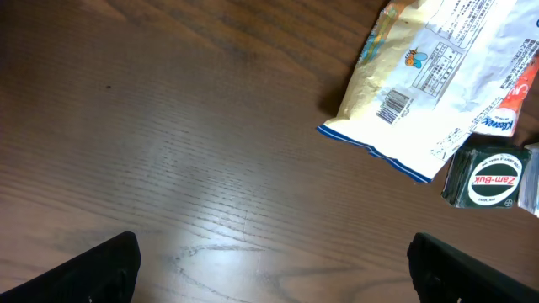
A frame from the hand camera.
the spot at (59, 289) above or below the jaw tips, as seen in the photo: below
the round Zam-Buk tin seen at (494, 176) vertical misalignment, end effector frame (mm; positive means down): 63
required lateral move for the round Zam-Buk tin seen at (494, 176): right
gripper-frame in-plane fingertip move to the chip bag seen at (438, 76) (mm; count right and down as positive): [127, -33]
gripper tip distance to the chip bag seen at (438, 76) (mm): 193
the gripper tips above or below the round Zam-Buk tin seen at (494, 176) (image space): below
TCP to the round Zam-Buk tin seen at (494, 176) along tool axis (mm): 154
